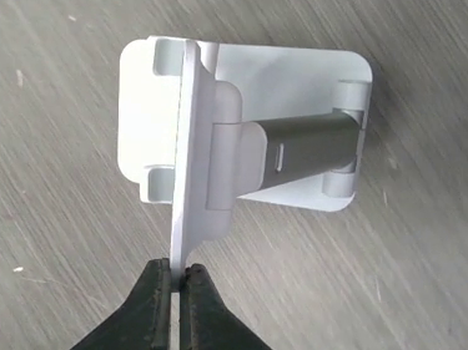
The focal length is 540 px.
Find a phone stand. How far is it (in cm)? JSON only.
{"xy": [240, 115], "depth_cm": 14.2}
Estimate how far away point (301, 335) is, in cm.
29.9
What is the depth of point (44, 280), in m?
0.355
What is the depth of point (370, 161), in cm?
26.5
